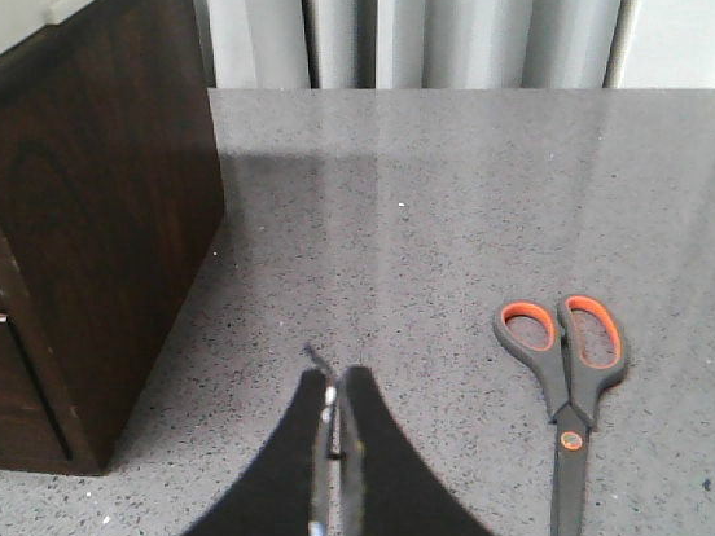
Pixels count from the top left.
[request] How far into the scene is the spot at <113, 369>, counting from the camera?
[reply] 33.2 centimeters, roughly.
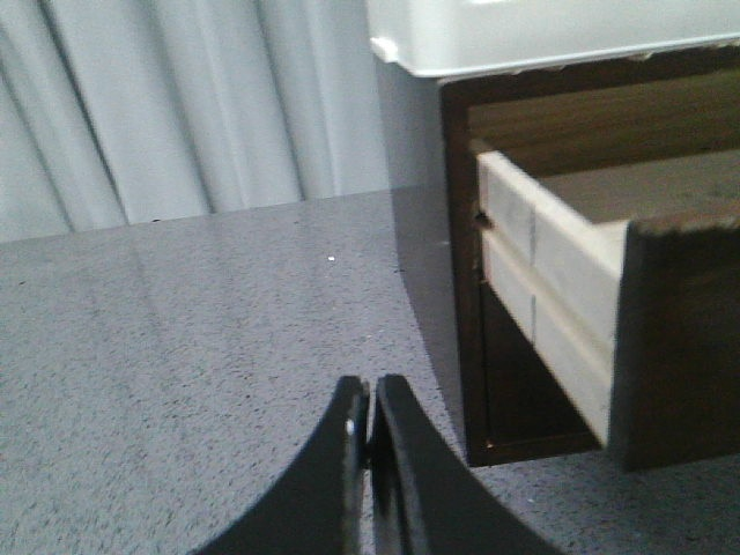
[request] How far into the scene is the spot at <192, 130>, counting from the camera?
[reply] 72.2 centimeters, roughly.
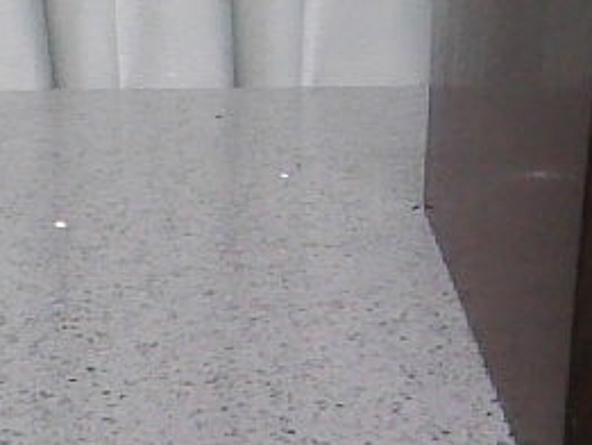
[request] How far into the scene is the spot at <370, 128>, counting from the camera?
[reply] 65.3 centimeters, roughly.
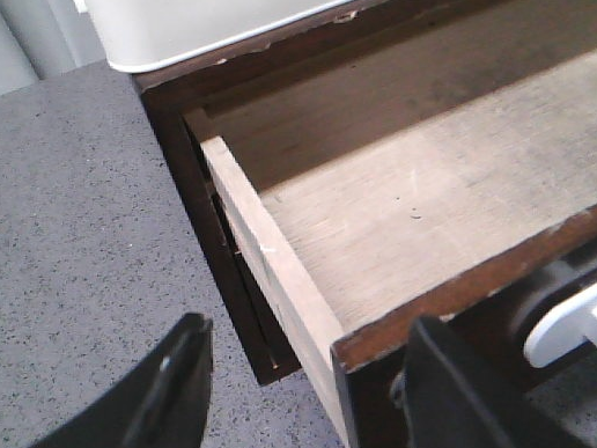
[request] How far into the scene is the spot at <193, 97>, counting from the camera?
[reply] 21.5 centimeters, roughly.
